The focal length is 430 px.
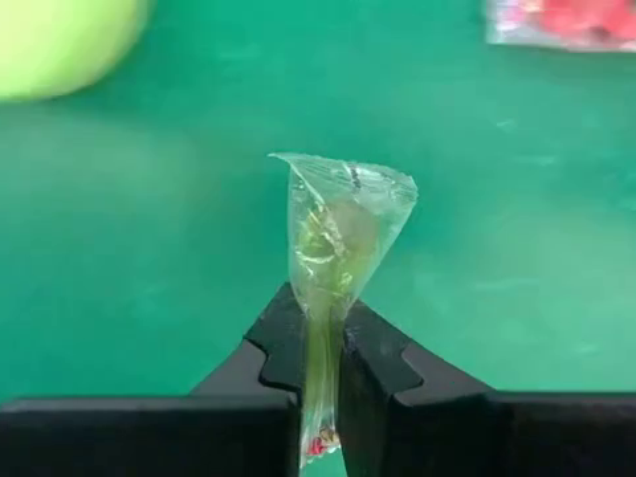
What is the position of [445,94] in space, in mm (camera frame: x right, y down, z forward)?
(49, -56, 172)

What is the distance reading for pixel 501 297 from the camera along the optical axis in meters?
0.186

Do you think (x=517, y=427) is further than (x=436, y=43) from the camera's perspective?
No

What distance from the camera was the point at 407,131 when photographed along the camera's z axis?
0.576 feet

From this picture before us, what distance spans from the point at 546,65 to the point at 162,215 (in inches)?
6.54

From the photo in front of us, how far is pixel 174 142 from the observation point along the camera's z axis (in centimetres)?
18.3

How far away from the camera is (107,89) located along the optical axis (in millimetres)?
181

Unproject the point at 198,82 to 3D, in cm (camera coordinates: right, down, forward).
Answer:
(-5.1, -6.5, 17.7)

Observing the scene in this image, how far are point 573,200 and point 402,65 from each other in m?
0.085

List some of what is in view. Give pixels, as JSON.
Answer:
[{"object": "clear-wrapped candy", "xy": [341, 232]}]

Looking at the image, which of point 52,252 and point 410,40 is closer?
point 410,40

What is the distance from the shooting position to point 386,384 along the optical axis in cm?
6.2

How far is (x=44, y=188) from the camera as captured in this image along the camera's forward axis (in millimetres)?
191

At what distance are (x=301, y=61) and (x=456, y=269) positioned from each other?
10.7cm

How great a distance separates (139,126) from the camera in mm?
182

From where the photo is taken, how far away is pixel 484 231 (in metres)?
0.181

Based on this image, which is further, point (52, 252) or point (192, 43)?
point (52, 252)

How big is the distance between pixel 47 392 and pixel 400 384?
22.5 centimetres
